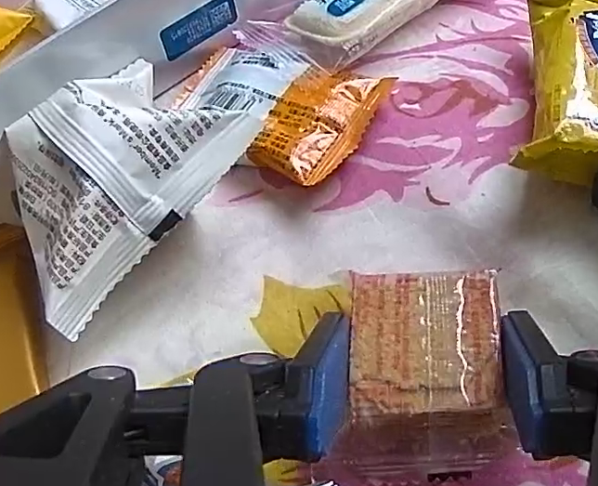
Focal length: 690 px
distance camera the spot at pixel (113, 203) 173 millimetres
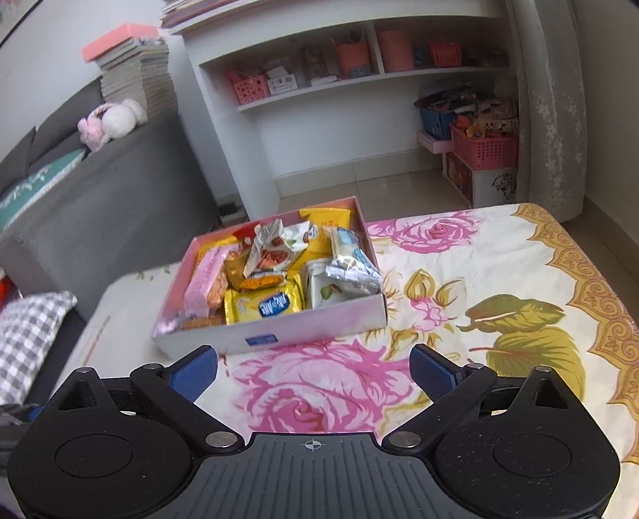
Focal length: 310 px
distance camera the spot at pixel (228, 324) 308 millimetres
